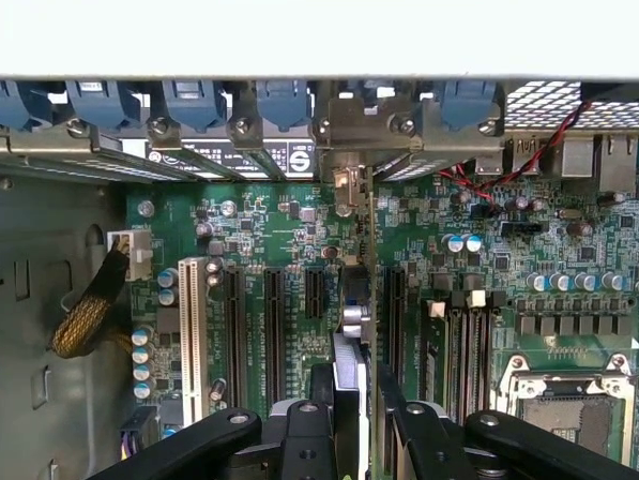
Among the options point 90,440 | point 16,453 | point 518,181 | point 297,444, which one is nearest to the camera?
point 297,444

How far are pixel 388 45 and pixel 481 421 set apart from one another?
8.7 centimetres

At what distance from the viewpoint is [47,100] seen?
0.322 ft

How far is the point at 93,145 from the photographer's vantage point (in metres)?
0.106

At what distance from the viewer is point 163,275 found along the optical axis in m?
0.211

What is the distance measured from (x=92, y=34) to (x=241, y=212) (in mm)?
154

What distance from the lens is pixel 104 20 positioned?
2.42 inches

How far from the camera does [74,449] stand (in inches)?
6.96

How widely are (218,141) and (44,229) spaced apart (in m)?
0.096

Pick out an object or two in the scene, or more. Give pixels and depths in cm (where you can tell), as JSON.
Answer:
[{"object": "gpu", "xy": [352, 342]}, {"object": "motherboard", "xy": [460, 256], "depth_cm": 21.8}]

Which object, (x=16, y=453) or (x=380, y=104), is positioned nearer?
(x=380, y=104)

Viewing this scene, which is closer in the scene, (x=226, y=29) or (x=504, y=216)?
(x=226, y=29)

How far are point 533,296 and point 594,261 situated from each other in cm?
3.7

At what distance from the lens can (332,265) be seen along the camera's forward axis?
217 mm

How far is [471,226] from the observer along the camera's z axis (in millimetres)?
218

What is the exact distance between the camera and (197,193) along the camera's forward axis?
0.214 m

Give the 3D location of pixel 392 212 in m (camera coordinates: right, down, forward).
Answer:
(0.037, -0.014, 0.216)

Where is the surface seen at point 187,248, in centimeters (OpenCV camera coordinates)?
(-6.7, 0.4, 21.6)
